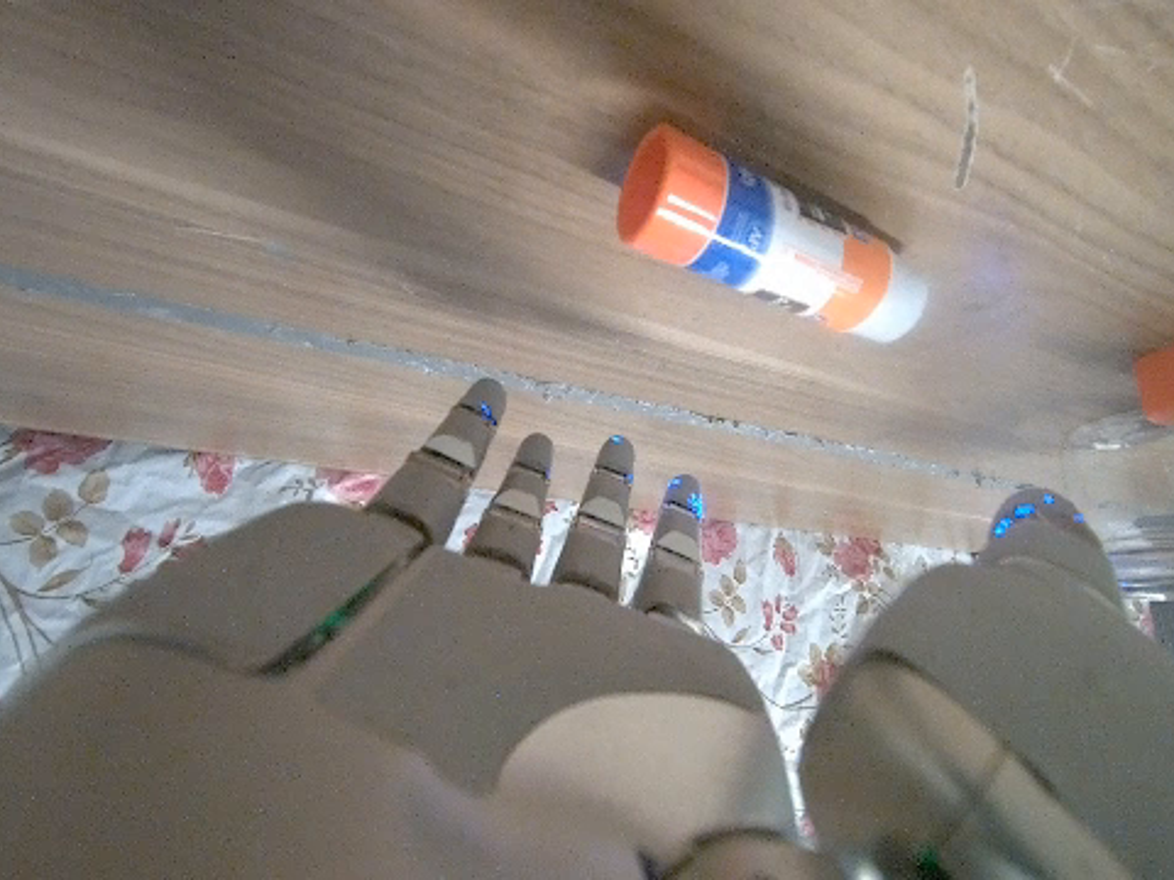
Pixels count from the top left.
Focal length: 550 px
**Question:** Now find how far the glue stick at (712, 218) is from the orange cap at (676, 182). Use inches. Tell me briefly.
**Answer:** Straight line: 0.5 inches.

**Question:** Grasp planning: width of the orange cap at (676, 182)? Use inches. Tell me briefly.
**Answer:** The orange cap at (676, 182): about 1.0 inches.

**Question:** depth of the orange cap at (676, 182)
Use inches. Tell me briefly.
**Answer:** 4.8 inches or so.

